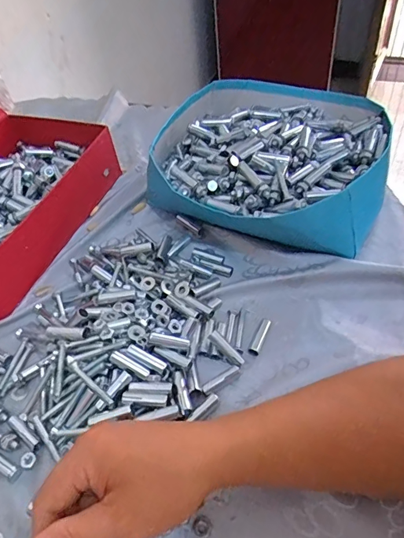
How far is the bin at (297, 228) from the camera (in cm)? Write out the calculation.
Opposite edges: (152, 141), (386, 184)
Actual size ≈ 30.8 cm
Apparent size = √((386 − 152)² + (184 − 141)²) = 238 px
Focal length ≈ 420 px
Depth = focal length × actual size ÷ apparent size = 420 × 30.8 ÷ 238 = 54.4 cm
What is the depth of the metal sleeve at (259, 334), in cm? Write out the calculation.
Opposite edges: (266, 319), (252, 354)
Actual size ≈ 3.7 cm
Apparent size = √((266 − 252)² + (354 − 319)²) = 38 px
Depth = focal length × actual size ÷ apparent size = 420 × 3.7 ÷ 38 = 40.9 cm
